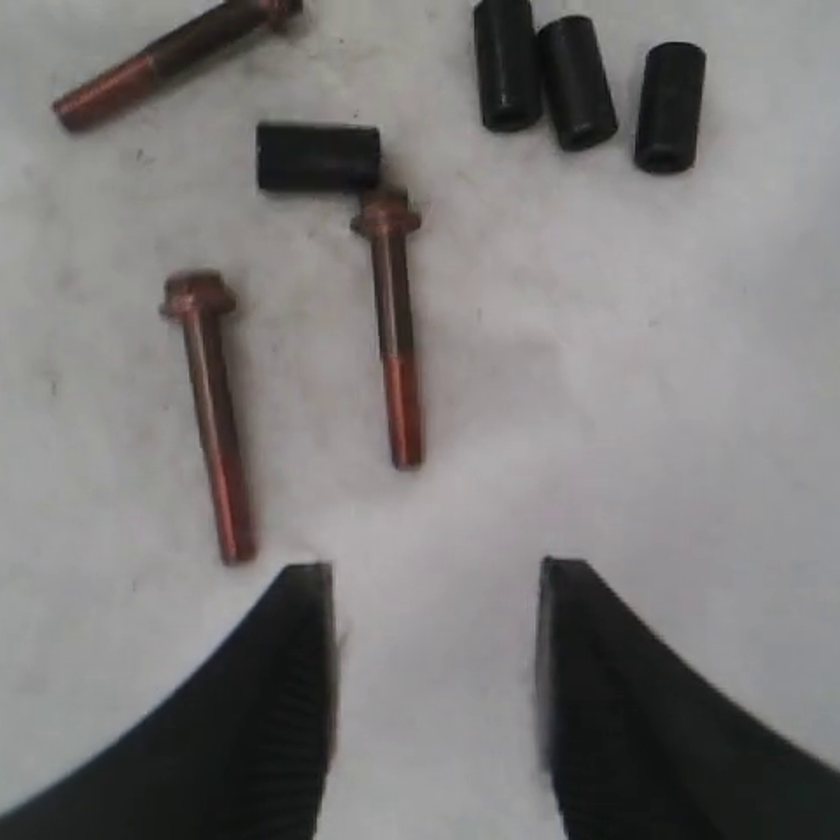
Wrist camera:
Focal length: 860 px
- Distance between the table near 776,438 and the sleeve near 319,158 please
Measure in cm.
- 15.4 cm
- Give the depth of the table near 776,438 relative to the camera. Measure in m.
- 0.255 m
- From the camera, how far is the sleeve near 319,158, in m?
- 0.230 m
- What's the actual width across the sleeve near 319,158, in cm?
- 1.8 cm
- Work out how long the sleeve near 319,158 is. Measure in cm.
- 3.3 cm
